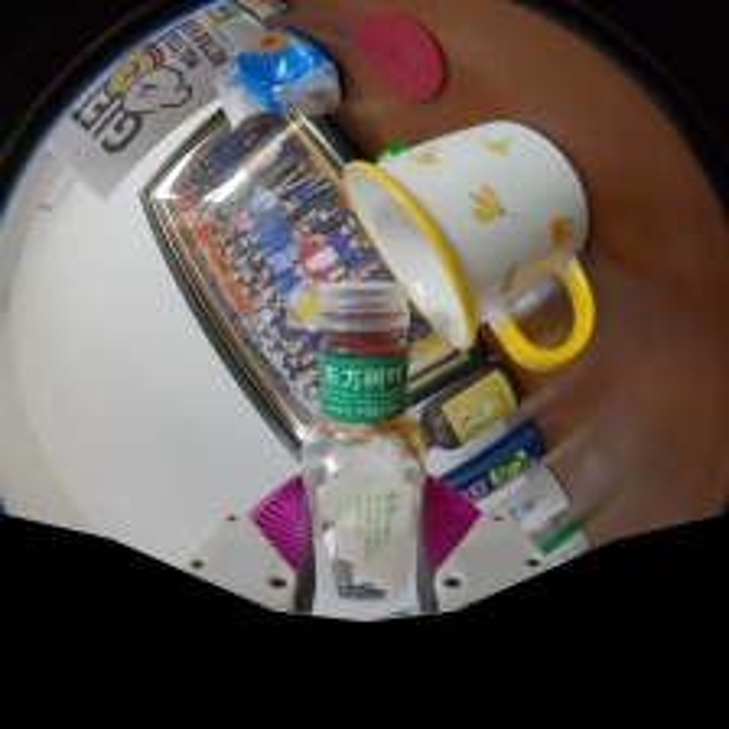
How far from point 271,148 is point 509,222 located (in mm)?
404

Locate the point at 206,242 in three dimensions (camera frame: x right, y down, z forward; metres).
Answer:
(-0.257, -0.194, 0.374)

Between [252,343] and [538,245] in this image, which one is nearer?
[538,245]

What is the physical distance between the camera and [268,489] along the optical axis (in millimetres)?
530

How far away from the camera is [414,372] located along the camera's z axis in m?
0.393

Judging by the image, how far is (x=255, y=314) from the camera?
1.317 feet

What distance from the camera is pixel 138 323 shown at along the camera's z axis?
0.460 metres

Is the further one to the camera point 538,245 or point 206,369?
point 206,369

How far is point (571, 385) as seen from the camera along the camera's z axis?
19.3cm

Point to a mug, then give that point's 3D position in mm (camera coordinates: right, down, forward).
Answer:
(489, 216), at (41, -48, 78)

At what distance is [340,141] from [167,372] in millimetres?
525

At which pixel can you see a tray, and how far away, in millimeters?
(245, 235), 361 millimeters

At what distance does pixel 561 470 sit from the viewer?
0.956 feet

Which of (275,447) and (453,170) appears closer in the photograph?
(453,170)

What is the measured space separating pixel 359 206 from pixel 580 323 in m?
0.124

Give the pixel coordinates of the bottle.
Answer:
(362,440)

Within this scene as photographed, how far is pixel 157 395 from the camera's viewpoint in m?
0.492

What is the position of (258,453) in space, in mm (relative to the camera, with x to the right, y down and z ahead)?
(-212, 179, 513)

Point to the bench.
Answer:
[649, 229]

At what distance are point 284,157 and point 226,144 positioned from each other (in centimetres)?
12.7

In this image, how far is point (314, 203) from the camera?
0.336 meters
